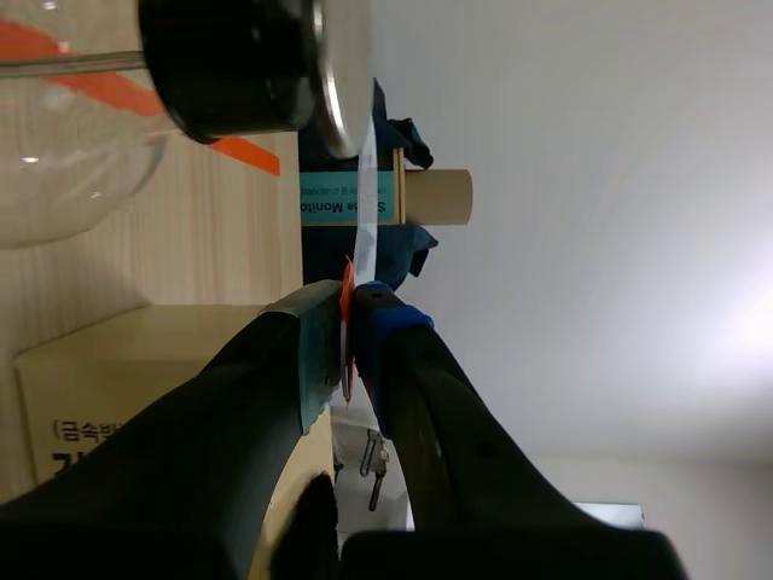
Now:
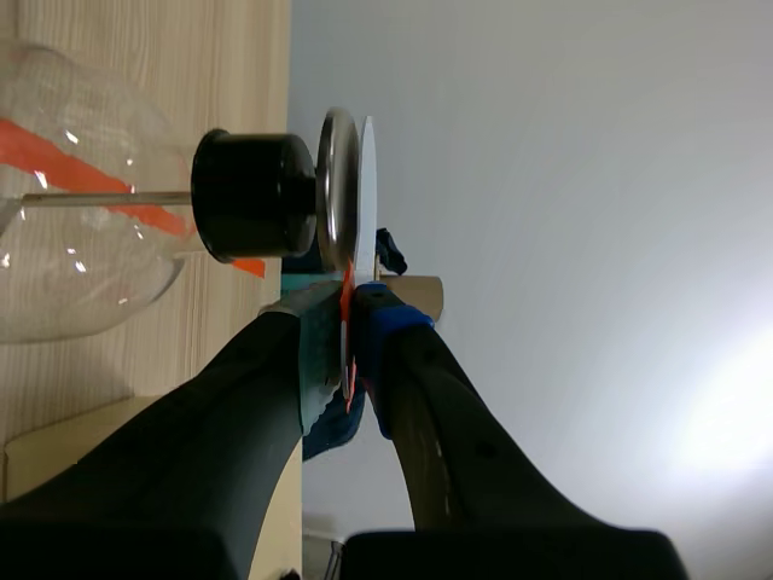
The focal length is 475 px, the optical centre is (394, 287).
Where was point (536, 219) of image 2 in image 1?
[575, 103]
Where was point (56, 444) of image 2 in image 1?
[62, 357]
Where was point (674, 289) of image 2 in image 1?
[723, 179]
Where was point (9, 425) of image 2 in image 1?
[13, 338]
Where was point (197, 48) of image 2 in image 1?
out of view
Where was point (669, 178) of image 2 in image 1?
[735, 48]
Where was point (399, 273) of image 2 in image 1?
[424, 167]
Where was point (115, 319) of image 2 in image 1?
[117, 223]
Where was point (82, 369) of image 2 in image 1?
[87, 277]
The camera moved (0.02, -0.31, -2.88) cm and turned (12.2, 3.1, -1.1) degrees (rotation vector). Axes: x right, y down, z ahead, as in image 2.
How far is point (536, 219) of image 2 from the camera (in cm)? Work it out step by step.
Match in image 1: (575, 103)
Lens distortion: small
Corrected for the turn = (575, 103) rotated by (-12.2, -3.1, 1.1) degrees = (539, 217)
Shift in x = 539 - 536 = 3 px, too small to triangulate
Depth by eye: about 104.9 cm
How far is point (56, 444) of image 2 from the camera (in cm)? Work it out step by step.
Match in image 1: (62, 357)
Lens distortion: small
Corrected for the turn = (62, 357) rotated by (-12.2, -3.1, 1.1) degrees = (-1, 463)
Shift in x = -1 - 56 = -57 px
Pixels from centre = -1 - 394 = -395 px
Depth = (focal length * move right - pixels from centre * move ahead) / shift = (475 * 0.02 - (-395) * (-2.88)) / (-57) = (9.5 - 1137.6) / (-57) = -1128.1 / (-57) = 19.8 cm
